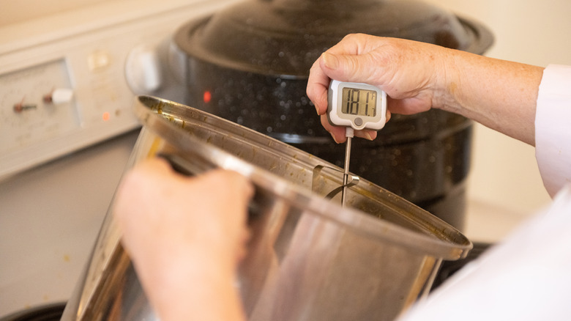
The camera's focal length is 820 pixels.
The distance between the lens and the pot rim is 58 cm.
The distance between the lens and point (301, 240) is 61 cm.
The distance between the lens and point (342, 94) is 80 cm.
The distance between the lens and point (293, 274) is 62 cm.
